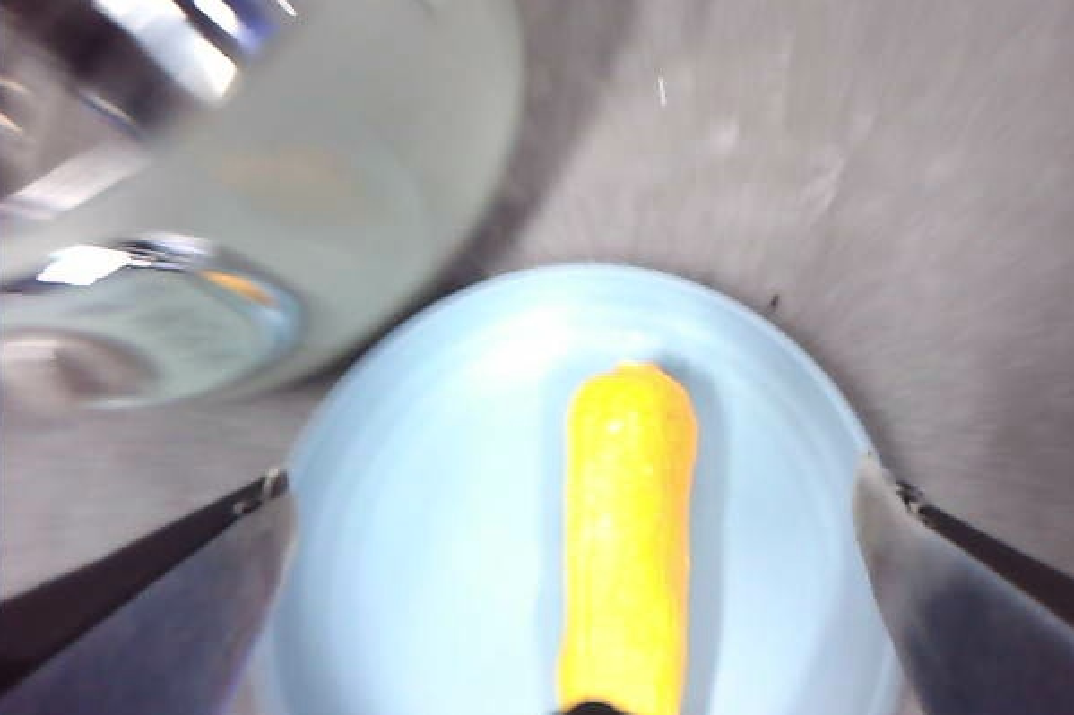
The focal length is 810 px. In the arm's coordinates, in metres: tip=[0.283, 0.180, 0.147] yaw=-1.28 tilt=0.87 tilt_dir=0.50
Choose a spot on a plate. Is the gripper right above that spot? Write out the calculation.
Plate: pixel (409, 646)
Spot straight below the gripper: (667, 600)
Gap right in the picture ≈ -0.089 m
Gap up in the picture ≈ -0.008 m
Picture right, in the arm's axes = (cos(yaw), sin(yaw)) = (cos(-1.28), sin(-1.28)) = (0.287, -0.958)
Picture up, in the arm's axes = (-sin(yaw), cos(yaw)) = (0.958, 0.287)
Move = gap right × picture right + gap up × picture up = -0.089 × (0.287, -0.958) + (-0.008) × (0.958, 0.287) = (-0.033, 0.083) m
Goal = tip + move = (0.283, 0.180) + (-0.033, 0.083) = (0.250, 0.263) m
Distance to move = √((-0.033)² + 0.083²) = 0.089 m
Lined up (within 0.02 m)? 0.089 ≥ 0.02, so no
